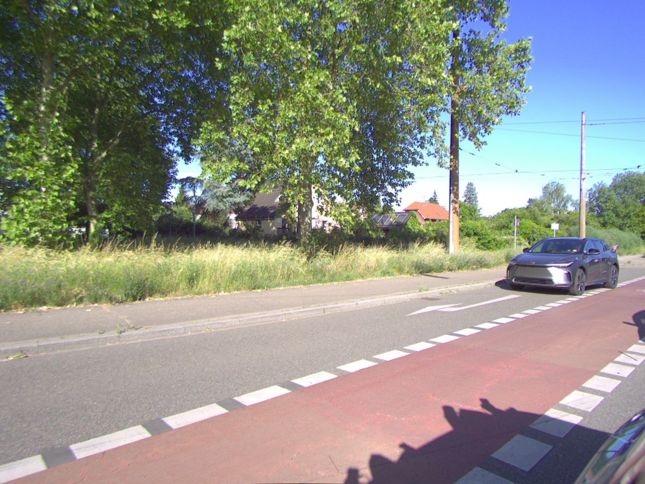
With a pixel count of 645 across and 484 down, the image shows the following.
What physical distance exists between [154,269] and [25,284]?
2342 mm

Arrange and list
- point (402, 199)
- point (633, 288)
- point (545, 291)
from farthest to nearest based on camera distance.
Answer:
point (402, 199)
point (633, 288)
point (545, 291)

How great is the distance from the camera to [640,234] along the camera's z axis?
4450cm

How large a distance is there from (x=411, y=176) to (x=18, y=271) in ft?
48.4

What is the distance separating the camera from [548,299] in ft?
34.0

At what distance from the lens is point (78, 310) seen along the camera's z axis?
7023mm

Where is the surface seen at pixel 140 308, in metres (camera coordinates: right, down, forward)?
(-3.46, 1.21, 7.45)

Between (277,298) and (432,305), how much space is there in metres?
3.44

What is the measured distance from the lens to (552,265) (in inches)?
447

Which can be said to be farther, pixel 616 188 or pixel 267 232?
pixel 616 188

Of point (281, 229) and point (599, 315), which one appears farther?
point (281, 229)

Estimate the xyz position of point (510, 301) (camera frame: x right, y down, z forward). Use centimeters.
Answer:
(446, 137, 978)

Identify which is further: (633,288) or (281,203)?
(281,203)

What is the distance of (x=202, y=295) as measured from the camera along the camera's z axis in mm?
8928

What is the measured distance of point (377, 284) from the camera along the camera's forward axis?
11.7 meters

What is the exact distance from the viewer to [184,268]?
9.44 m

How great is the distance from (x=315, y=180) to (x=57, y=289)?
7.27 meters

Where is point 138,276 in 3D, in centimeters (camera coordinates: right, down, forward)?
(-372, 68, 790)

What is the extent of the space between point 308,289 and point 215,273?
2.45m

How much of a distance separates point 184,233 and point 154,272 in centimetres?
4010

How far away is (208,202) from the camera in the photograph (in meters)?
49.3

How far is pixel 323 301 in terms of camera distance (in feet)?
28.7

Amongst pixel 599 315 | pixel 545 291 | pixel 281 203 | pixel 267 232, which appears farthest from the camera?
pixel 267 232
